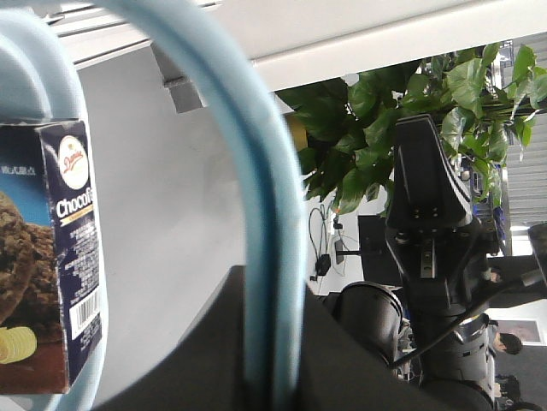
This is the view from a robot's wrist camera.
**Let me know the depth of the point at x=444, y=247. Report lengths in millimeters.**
312 millimeters.

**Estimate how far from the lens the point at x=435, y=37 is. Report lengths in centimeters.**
118.3 centimeters.

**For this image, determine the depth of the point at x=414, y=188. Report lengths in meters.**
0.301 meters.

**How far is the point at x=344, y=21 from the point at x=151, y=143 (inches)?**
29.6 inches.

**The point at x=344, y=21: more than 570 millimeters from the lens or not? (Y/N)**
Y.

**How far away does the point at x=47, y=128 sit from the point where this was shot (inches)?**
7.6 inches.

